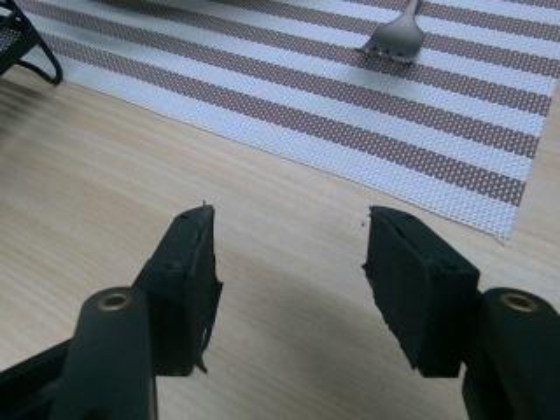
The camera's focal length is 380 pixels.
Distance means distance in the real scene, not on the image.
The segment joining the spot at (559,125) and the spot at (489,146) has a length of 29 millimetres.
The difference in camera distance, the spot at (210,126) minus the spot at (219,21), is -36 millimetres.
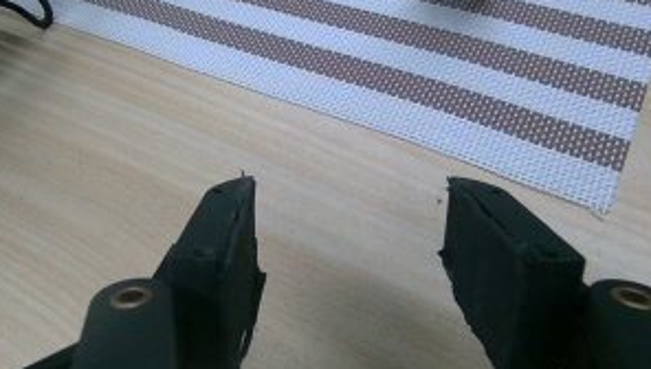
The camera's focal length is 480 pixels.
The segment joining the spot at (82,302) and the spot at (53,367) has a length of 85 millimetres.
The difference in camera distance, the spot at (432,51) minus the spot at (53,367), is 106 millimetres.
